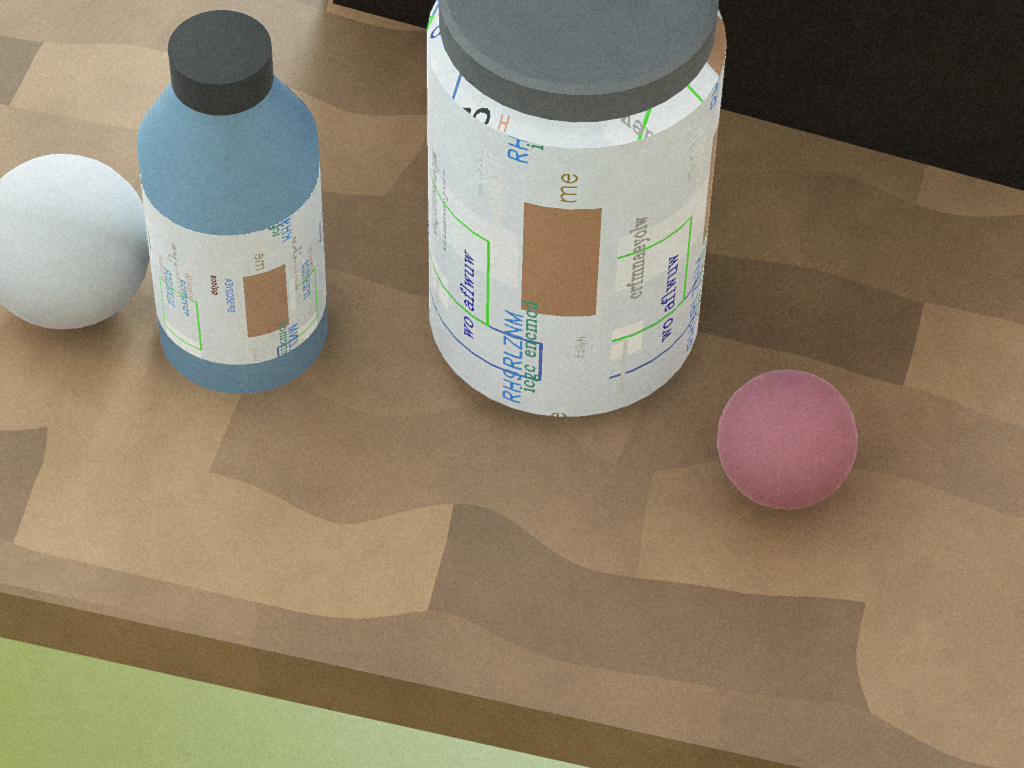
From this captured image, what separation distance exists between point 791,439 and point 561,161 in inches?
4.56

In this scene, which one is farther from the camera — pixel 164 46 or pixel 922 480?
pixel 164 46

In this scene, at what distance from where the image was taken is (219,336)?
37.02 inches

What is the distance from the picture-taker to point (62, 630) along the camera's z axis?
92.6 cm

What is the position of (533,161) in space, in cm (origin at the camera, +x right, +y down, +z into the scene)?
(0.6, -6.3, 86.1)

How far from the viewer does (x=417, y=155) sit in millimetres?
1027

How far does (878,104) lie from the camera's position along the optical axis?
3.327 ft

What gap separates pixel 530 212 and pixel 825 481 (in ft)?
0.41

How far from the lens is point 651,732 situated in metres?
0.89

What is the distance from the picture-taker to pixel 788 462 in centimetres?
90.8

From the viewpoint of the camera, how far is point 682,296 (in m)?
0.93

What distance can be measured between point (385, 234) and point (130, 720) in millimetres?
806

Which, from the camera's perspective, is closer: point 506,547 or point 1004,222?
point 506,547

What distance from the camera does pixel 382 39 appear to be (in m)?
1.06

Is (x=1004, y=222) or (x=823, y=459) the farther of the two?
(x=1004, y=222)

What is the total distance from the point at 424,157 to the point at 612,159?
177 millimetres

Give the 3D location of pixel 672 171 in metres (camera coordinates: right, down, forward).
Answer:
(0.046, -0.061, 0.877)
